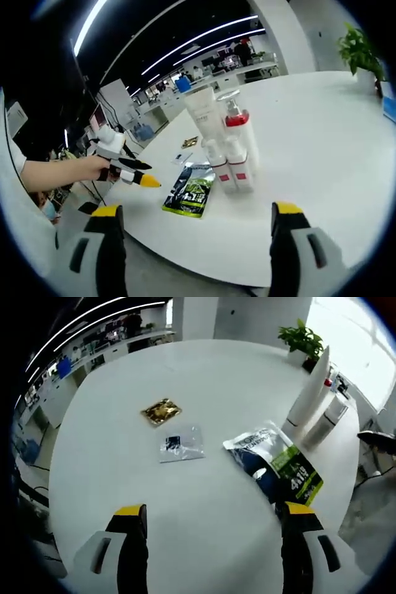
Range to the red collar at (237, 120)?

0.19 metres

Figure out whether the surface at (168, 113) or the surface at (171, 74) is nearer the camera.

The surface at (168, 113)

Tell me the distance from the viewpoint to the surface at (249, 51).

2.77 metres

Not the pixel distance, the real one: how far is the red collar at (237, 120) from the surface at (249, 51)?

4.06 metres

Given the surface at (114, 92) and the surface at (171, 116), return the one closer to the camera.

The surface at (171, 116)

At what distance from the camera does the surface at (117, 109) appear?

3.56 metres

